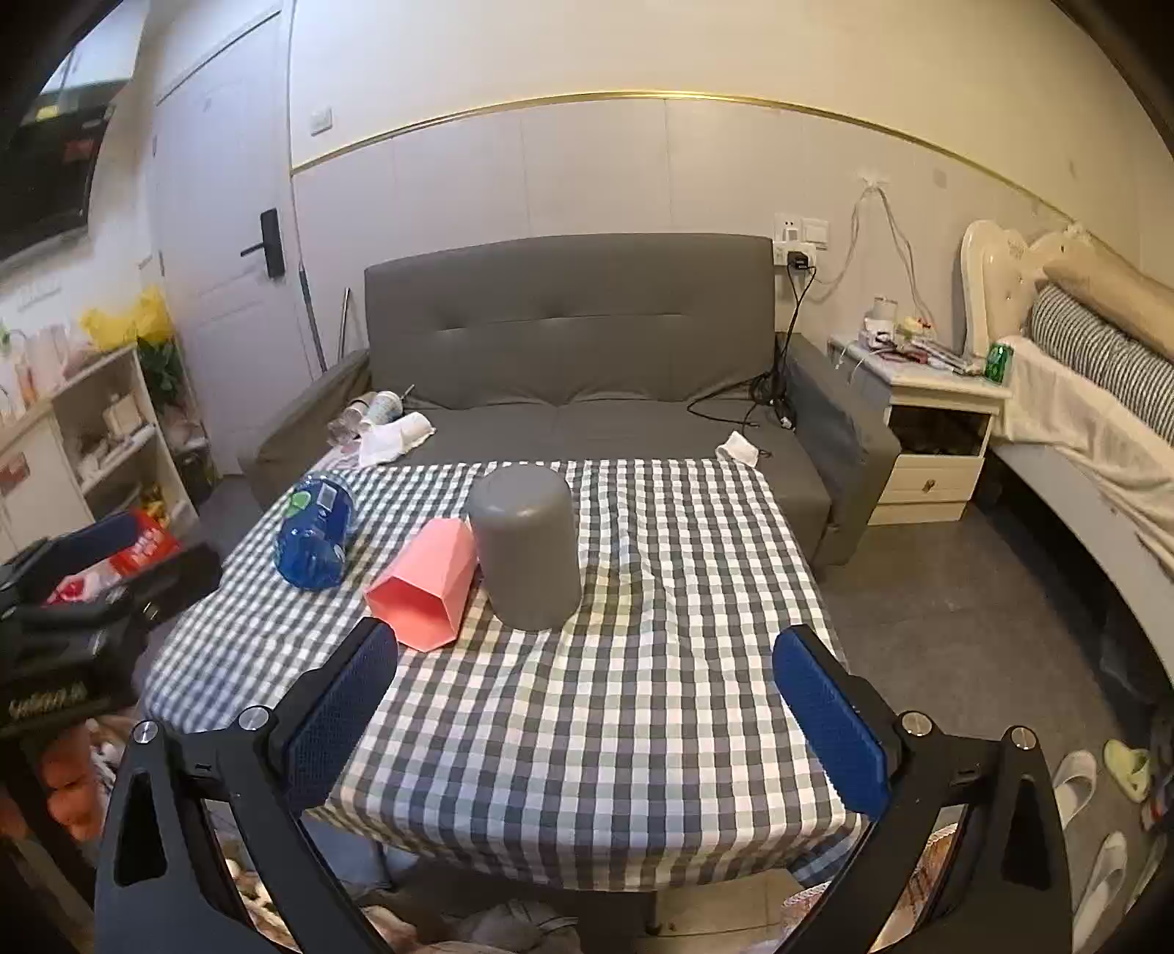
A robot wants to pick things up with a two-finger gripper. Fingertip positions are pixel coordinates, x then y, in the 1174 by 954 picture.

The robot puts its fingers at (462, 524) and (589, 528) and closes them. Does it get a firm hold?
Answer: Yes

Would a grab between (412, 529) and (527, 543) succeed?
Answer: No

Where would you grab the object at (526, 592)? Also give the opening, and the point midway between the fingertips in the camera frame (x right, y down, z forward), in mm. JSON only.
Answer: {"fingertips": [[457, 539], [588, 516]], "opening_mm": 89, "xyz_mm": [-42, 24, 296]}

